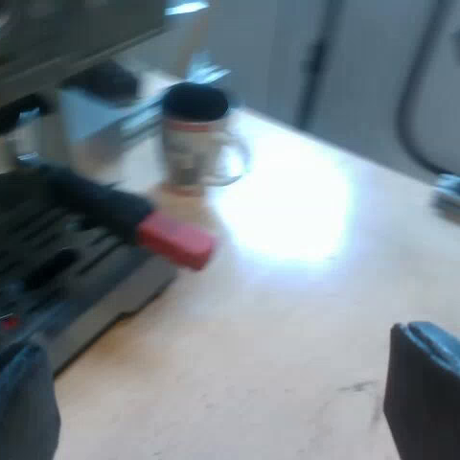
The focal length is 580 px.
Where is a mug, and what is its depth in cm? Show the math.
Position in the image: (197, 110)
Endpoints: (195, 84), (211, 185)
Span in the image = √((211 − 195)² + (185 − 84)²) = 102 px
Physical span ≈ 10.9 cm
Distance from the camera = focal length × physical span / span in the image = 580 × 10.9 / 102 = 62.0 cm
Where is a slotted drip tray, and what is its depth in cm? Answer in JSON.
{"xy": [42, 265], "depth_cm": 45.0}
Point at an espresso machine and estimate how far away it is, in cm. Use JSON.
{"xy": [2, 261], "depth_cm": 45.1}
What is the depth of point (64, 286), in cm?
43.5
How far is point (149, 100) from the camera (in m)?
0.72
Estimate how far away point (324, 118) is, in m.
1.59
